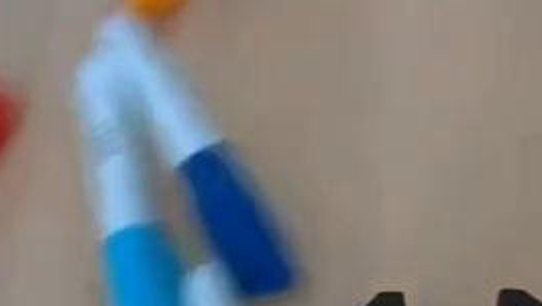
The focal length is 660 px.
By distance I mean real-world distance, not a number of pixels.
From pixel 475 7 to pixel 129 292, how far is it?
0.349ft

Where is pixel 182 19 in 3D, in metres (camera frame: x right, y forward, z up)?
(-0.022, 0.187, 0.035)

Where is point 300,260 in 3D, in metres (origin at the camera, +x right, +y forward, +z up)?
(0.007, 0.153, -0.025)

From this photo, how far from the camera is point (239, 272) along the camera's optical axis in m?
0.147

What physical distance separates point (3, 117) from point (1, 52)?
2.3cm

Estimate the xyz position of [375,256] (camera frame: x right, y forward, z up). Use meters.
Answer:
(0.024, 0.147, -0.023)

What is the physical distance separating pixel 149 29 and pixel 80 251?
0.062 m

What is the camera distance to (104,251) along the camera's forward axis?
159 mm

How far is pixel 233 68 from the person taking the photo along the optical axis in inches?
6.97

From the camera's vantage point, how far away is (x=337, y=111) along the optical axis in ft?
0.535

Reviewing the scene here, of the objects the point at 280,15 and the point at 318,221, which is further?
the point at 280,15

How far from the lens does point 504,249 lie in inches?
5.45

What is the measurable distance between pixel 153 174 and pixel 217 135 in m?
0.018

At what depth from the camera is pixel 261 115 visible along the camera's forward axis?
16.9cm

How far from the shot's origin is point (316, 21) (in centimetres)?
17.4

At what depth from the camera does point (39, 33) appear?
20.0 centimetres

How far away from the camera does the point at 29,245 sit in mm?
177

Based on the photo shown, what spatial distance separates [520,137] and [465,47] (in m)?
0.027

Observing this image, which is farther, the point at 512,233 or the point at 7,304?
the point at 7,304

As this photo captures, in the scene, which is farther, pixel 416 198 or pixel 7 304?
pixel 7 304

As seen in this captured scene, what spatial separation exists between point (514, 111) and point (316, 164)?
4.9cm
